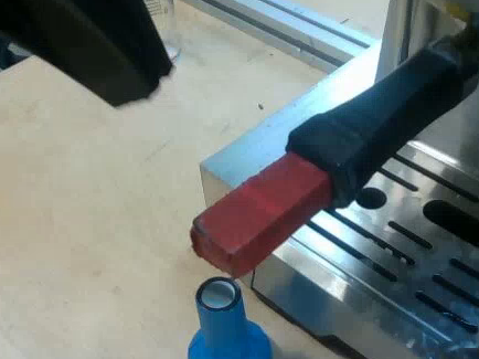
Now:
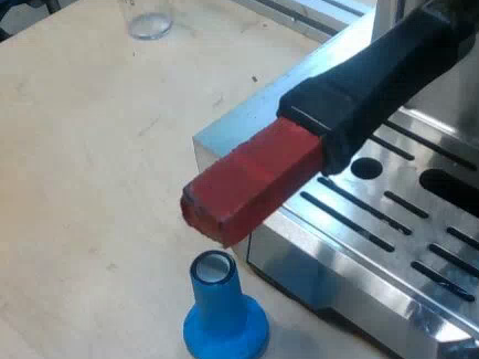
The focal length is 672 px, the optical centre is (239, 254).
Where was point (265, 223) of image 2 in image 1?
[272, 253]
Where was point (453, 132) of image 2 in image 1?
[455, 163]
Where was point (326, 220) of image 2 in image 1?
[330, 248]
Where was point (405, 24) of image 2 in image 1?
[412, 64]
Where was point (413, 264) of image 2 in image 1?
[416, 294]
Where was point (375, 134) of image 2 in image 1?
[382, 167]
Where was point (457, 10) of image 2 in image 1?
[462, 49]
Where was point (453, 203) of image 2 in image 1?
[456, 234]
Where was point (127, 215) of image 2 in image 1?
[133, 239]
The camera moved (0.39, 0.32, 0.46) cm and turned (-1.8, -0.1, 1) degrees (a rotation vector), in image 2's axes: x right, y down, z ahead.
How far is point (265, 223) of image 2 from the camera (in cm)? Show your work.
Same point in image 1: (272, 253)
Lens distortion: small
Corrected for the turn = (272, 253) rotated by (1.8, 0.1, -1) degrees = (273, 231)
Parallax in x = 273 - 265 = 8 px, too small to triangulate
Depth: about 39.1 cm
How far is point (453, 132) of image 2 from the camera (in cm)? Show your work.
Same point in image 1: (455, 163)
Lens distortion: small
Corrected for the turn = (455, 163) rotated by (1.8, 0.1, -1) degrees = (456, 138)
Parallax in y = 138 - 132 = 6 px, too small to triangulate
Depth: about 41.7 cm
